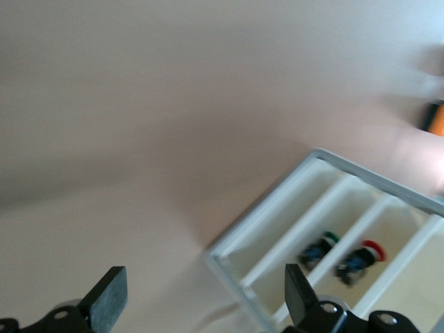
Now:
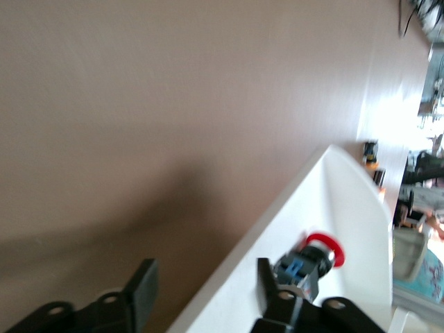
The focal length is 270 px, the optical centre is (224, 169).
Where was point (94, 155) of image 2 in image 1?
[159, 50]
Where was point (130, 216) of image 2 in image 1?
[191, 109]
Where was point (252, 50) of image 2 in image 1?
out of view
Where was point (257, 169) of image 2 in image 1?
[315, 71]
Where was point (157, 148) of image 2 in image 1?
[214, 45]
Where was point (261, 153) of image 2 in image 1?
[321, 53]
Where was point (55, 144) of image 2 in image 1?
[127, 40]
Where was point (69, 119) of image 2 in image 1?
[137, 15]
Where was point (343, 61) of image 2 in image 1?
out of view
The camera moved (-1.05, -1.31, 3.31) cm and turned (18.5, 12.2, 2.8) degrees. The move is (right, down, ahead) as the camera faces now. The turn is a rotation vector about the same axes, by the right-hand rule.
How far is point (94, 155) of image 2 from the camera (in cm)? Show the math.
Same point in image 1: (159, 50)
Lens distortion: small
Corrected for the turn = (159, 50) rotated by (-18.5, -12.2, -2.8) degrees = (98, 144)
Parallax in y = 144 - 155 = -11 px
Pixels from centre = 144 - 169 = -25 px
Depth = (focal length · move down - pixels from centre · move ahead) / parallax = (270 · (-1.31) - (-25) · 3.31) / (-11) = (-353.7 - (-82.75)) / (-11) = -270.95 / (-11) = 24.6 cm
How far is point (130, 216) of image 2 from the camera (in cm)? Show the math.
Same point in image 1: (191, 109)
Lens distortion: small
Corrected for the turn = (191, 109) rotated by (-18.5, -12.2, -2.8) degrees = (130, 200)
Parallax in y = 200 - 216 = -16 px
Pixels from centre = 200 - 169 = 31 px
Depth = (focal length · move down - pixels from centre · move ahead) / parallax = (270 · (-1.31) - 31 · 3.31) / (-16) = (-353.7 - 102.61) / (-16) = -456.31 / (-16) = 28.5 cm
